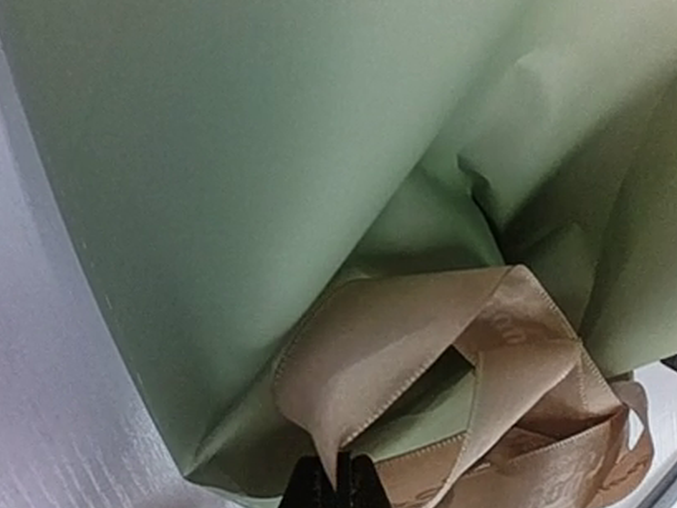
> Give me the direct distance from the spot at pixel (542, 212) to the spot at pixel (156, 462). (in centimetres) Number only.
13.3
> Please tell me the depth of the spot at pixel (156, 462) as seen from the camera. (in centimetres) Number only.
15.4
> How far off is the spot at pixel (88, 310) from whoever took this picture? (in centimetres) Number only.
14.3
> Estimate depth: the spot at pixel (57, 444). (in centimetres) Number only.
14.0
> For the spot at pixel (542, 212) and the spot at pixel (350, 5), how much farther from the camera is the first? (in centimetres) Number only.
5.8
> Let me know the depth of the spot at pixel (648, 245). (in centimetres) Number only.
12.8
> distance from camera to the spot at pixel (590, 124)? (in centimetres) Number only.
13.5
